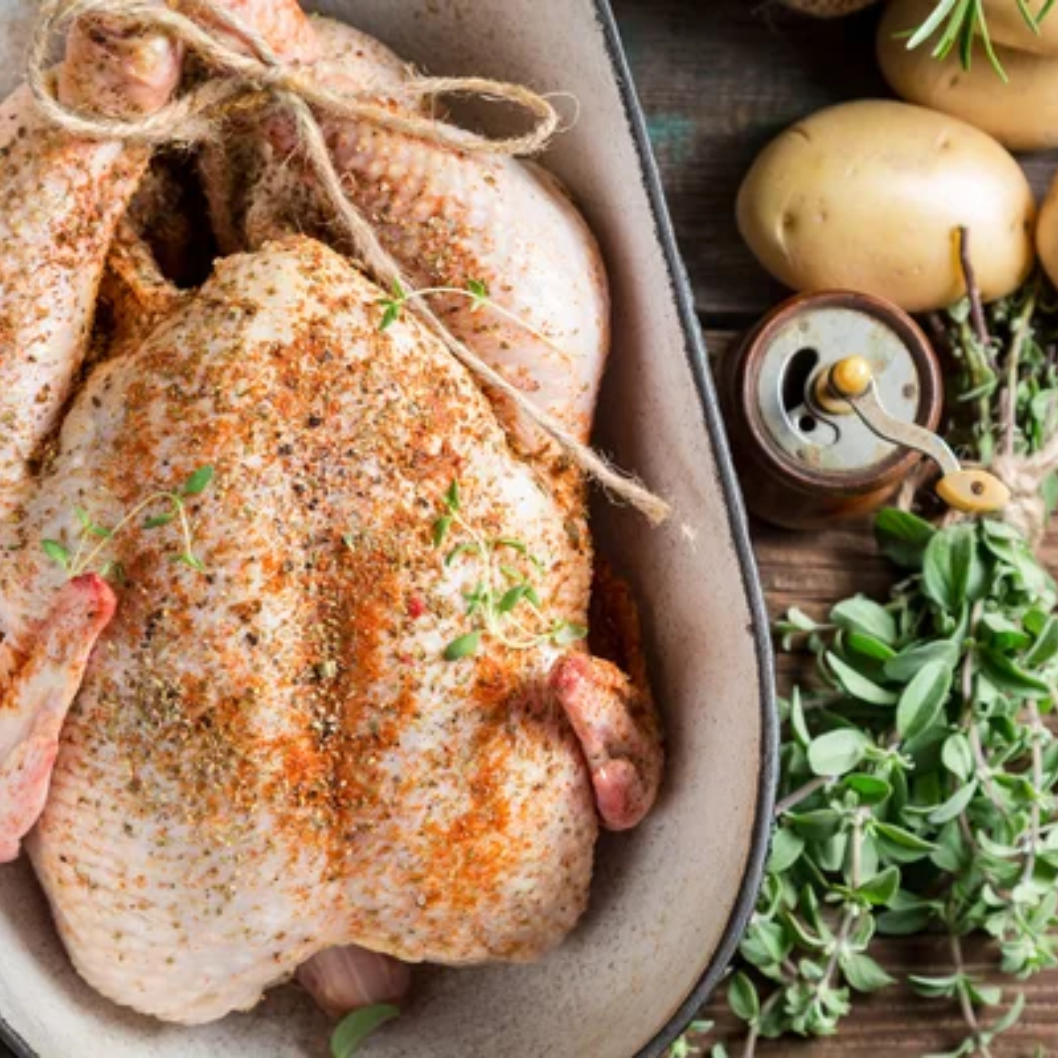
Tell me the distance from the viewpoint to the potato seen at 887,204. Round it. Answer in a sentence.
Looking through the camera, the potato seen at 887,204 is about 70 centimetres away.
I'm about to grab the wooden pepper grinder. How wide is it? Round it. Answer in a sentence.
The wooden pepper grinder has a width of 7 centimetres.
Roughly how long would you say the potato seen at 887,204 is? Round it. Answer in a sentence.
Measured end to end, the potato seen at 887,204 is approximately 8 centimetres.
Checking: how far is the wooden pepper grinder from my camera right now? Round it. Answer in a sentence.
The camera sees the wooden pepper grinder at a depth of 69 centimetres.
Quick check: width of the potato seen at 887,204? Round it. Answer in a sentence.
To grasp the potato seen at 887,204, the gripper must open about 6 centimetres.
